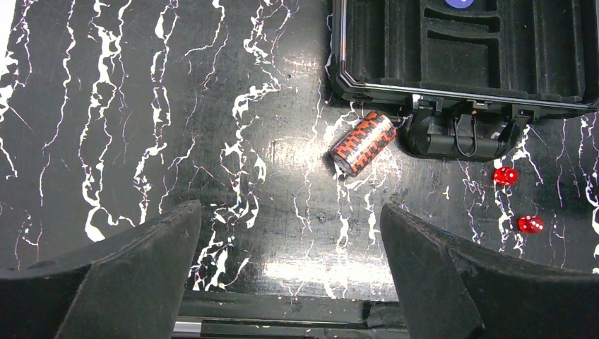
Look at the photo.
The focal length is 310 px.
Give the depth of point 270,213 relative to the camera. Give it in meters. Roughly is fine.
0.34 m
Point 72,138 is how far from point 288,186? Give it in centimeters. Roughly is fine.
23 cm
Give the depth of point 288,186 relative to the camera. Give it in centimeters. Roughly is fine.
34 cm
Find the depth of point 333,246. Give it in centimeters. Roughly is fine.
34 cm
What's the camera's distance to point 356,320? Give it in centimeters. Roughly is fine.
35 cm
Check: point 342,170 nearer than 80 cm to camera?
Yes
